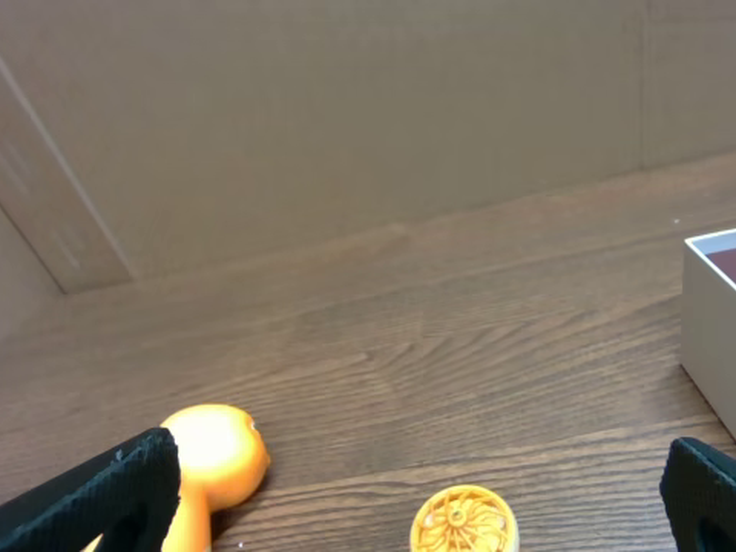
> Question for the scene: gripper goes 21 centimetres ahead in its facing direction — is the yellow disc seen at (465, 519) still beyond it?
no
> Question for the scene: gripper goes 20 centimetres ahead in its facing direction — is the orange toy seen at (224, 459) still beyond it?
no
> left/right + up/down from the tool axis to the orange toy seen at (224, 459)
Use cm.
11.3 centimetres left, 14.3 centimetres down
> What lateral correction lines the TCP up with the yellow disc seen at (465, 519)? Use cm.
1.9 centimetres right
> In the picture from the camera on the wrist, what's the up/down difference between the yellow disc seen at (465, 519) and the gripper's direction line? Use cm.
13.5 centimetres down
